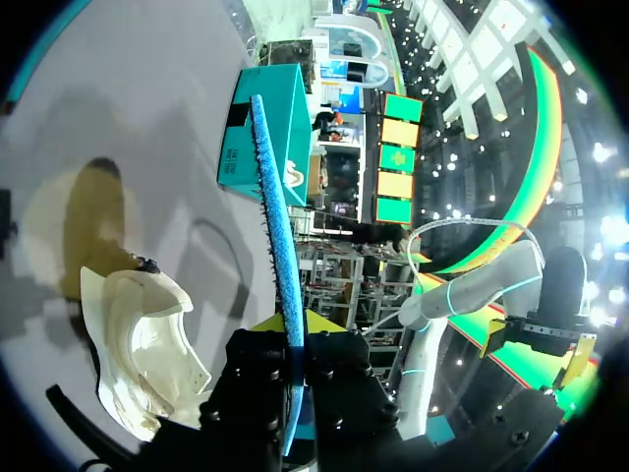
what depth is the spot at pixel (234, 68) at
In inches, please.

13.1 in

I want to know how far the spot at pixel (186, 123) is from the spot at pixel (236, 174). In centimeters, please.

14.8 cm

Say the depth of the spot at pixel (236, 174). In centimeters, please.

37.8 cm

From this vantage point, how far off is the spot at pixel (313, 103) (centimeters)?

439.2 cm

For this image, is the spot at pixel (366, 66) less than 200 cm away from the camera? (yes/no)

no

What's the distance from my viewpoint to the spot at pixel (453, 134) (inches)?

174.5 in

